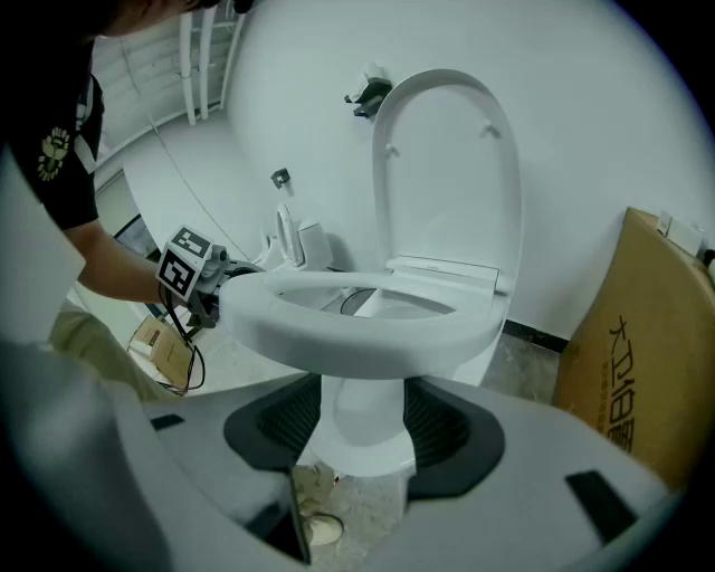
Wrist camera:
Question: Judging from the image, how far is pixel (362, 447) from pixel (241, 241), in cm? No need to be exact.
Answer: 271 cm.

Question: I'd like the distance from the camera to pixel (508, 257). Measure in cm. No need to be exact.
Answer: 31 cm.

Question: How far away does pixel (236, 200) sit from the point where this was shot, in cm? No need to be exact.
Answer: 188 cm.

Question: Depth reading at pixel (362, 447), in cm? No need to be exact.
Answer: 22 cm.

